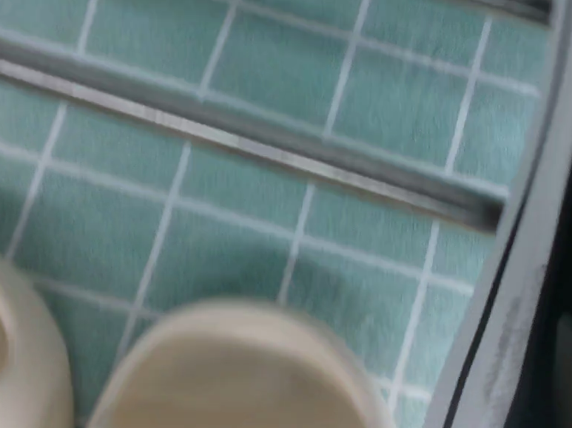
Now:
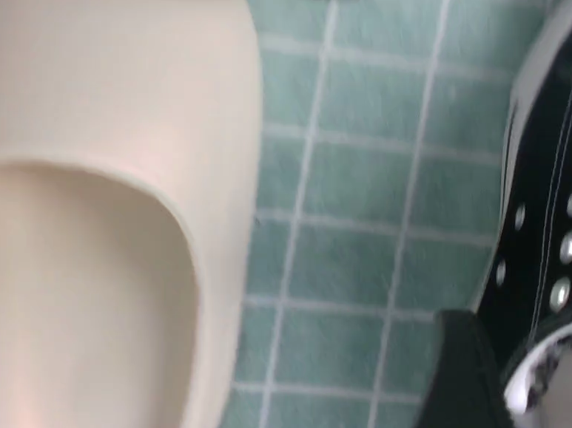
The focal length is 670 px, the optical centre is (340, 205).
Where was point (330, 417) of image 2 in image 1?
out of view
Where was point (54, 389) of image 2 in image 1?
out of view
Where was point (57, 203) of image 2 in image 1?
out of view
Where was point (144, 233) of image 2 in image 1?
out of view
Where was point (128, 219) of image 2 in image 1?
out of view
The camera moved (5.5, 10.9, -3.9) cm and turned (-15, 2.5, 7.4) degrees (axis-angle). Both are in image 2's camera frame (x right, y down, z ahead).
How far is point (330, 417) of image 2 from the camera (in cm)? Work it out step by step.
In image 1: out of view, so can't triangulate
Depth ≈ 30.4 cm
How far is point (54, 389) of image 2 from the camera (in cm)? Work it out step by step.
In image 1: out of view, so can't triangulate
Depth ≈ 27.4 cm
